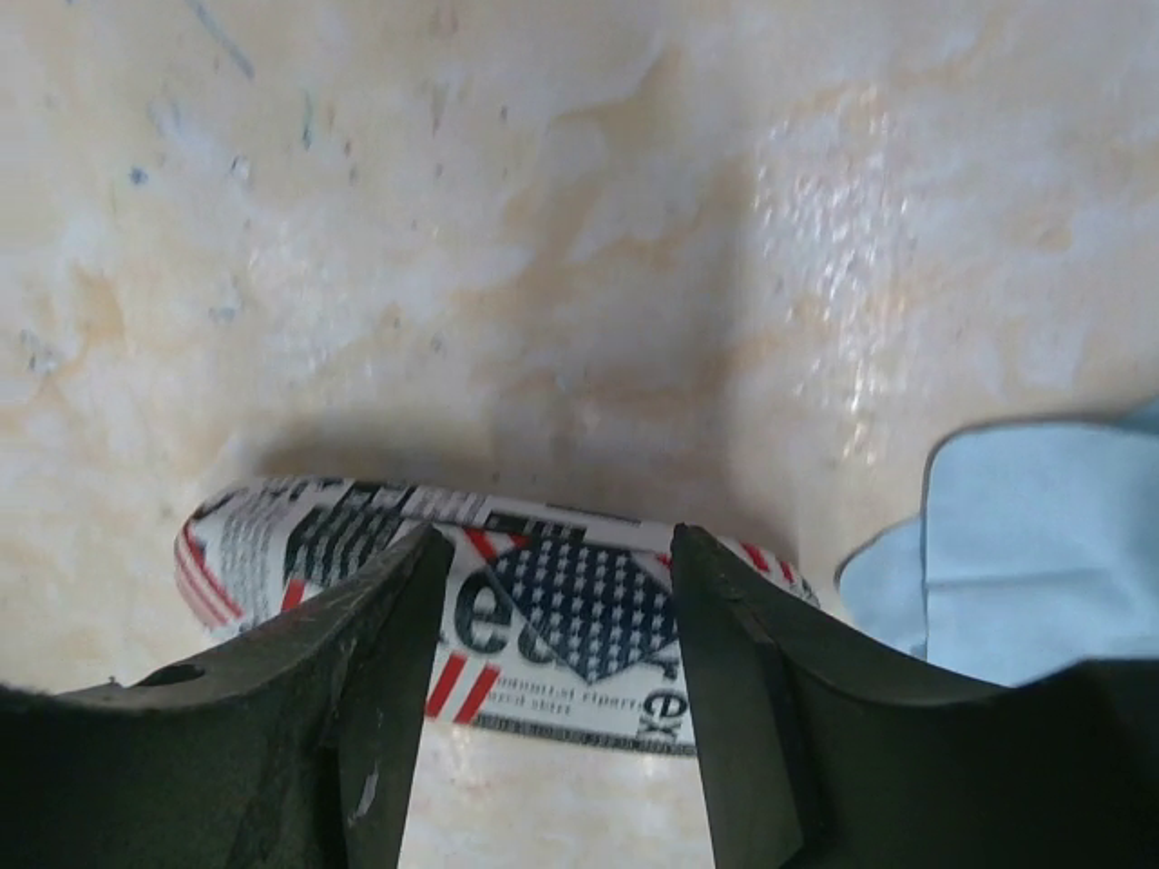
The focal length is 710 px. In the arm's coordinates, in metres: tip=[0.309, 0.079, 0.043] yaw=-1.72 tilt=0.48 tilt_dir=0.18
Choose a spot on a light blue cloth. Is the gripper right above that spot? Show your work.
Light blue cloth: at (1027, 580)
Going straight down, the gripper lands at: (583, 472)
Gap right in the image ≈ 0.108 m
Gap up in the image ≈ -0.018 m
Image right, in the arm's axes = (cos(yaw), sin(yaw)) = (cos(-1.72), sin(-1.72)) = (-0.149, -0.989)
Image up, in the arm's axes = (-sin(yaw), cos(yaw)) = (0.989, -0.149)
Move = gap right · image right + gap up · image up = 0.108 · (-0.149, -0.989) + (-0.018) · (0.989, -0.149) = (-0.034, -0.104) m
New position = tip + move = (0.309, 0.079) + (-0.034, -0.104) = (0.275, -0.025) m
Distance to move = √((-0.034)² + (-0.104)²) = 0.109 m
Lined up (within 0.02 m)? 0.109 ≥ 0.02, so no
